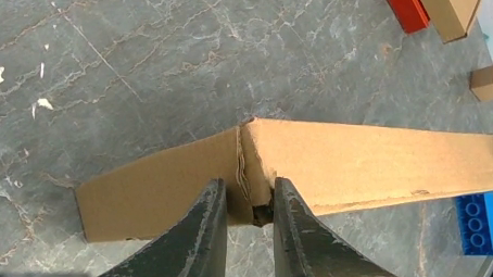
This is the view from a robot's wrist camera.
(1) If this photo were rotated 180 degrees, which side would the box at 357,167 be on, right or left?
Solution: Left.
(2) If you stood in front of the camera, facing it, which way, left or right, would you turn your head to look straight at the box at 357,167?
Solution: Left.
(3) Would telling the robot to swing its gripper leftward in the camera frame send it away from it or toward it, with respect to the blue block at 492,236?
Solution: Away from it.
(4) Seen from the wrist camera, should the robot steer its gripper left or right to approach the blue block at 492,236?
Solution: Right.
